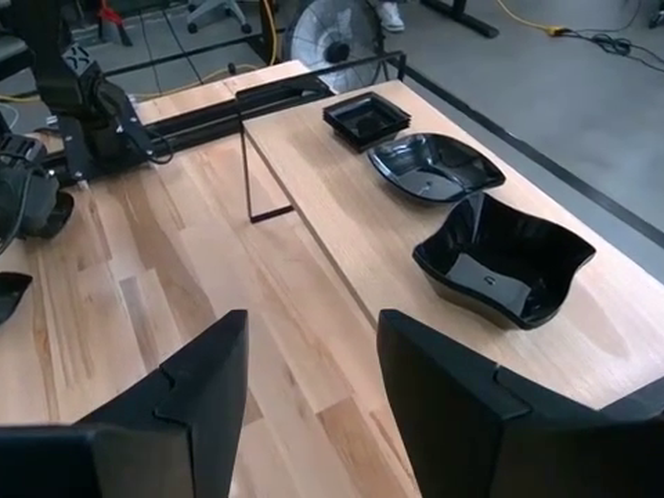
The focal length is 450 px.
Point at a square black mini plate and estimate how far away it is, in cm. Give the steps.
Pixel: (365, 118)
Opposite edges: (338, 132), (394, 106)
Size in the image = sqrt((394 - 338)^2 + (132 - 106)^2) = 62 px
Physical size ≈ 6.2 cm
Distance from the camera = focal length * physical size / size in the image = 450 * 6.2 / 62 = 45.0 cm
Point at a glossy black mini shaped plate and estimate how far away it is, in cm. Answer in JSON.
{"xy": [500, 260], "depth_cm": 32.2}
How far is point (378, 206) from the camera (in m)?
0.38
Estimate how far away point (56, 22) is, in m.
0.53
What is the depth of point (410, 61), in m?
2.67
